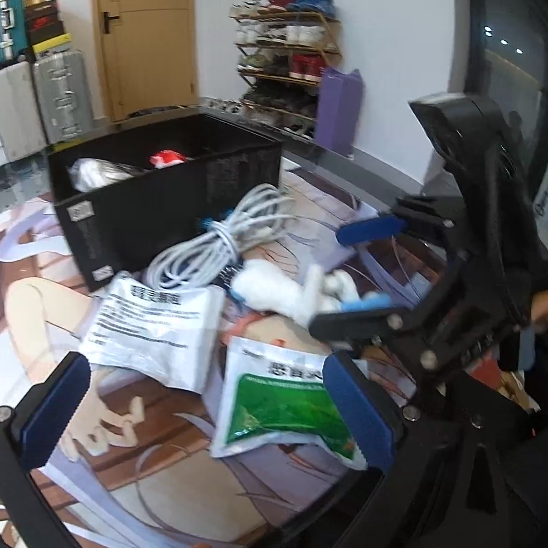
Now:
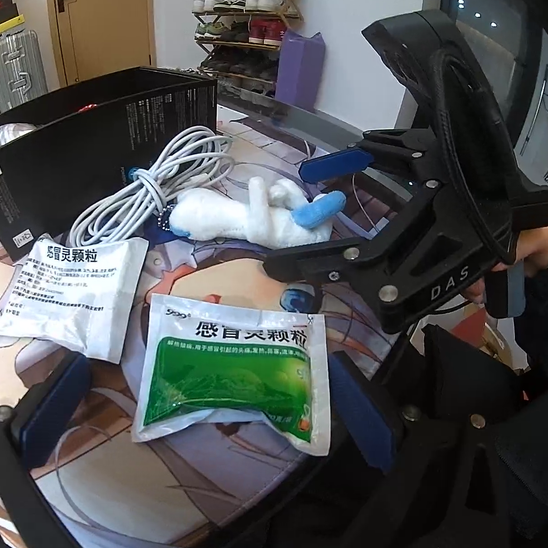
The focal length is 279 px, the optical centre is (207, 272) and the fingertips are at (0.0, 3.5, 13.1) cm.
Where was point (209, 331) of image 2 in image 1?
[278, 370]
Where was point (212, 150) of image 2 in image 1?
[276, 207]
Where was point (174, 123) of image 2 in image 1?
[246, 180]
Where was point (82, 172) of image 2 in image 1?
[164, 219]
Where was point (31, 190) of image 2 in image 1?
[117, 231]
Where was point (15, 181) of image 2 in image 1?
[102, 221]
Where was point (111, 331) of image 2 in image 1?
[195, 367]
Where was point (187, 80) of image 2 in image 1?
[260, 139]
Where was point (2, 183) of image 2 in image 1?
[91, 223]
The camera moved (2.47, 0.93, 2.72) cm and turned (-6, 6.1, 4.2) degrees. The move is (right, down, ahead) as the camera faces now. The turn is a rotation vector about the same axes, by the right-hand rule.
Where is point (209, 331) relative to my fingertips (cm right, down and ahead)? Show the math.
In image 1: (278, 370)
Lens distortion: too large to triangulate
Estimated depth ≈ 12.0 cm
Right of the camera = (x − centre x) × depth ÷ focal length = (209 − 207) × 12.0 ÷ 279 = 0.1 cm
Down from the camera = (y − centre y) × depth ÷ focal length = (331 − 272) × 12.0 ÷ 279 = 2.5 cm
From the fingertips = (right, down, depth) − fingertips = (0.1, 2.5, 12.0) − (0.0, 3.5, 13.1) = (0.1, -1.0, -1.1) cm
Between the fingers? maybe
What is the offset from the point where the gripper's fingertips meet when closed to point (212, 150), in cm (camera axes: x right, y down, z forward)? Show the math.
In image 1: (276, 207)
Lens distortion: too large to triangulate
Estimated depth ≈ 18.9 cm
Right of the camera ≈ 0.4 cm
Down from the camera ≈ -8.9 cm
From the fingertips = (right, down, depth) − fingertips = (0.4, -8.9, 18.9) − (0.0, 3.5, 13.1) = (0.4, -12.4, 5.8) cm
Between the fingers? no
